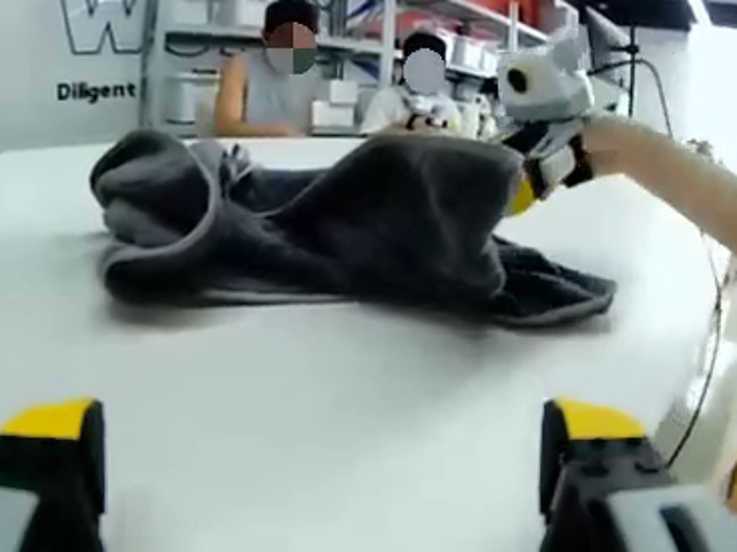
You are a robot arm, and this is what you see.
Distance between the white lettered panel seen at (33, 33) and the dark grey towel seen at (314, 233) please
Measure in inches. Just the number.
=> 103.6
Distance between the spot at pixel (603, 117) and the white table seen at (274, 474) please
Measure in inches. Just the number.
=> 14.2
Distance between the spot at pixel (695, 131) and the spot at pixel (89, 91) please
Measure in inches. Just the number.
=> 250.0
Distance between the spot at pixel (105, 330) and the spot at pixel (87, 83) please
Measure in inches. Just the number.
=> 100.4
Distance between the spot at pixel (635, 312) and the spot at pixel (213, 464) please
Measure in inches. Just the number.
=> 12.3
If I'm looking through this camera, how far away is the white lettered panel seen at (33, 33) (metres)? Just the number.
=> 1.567
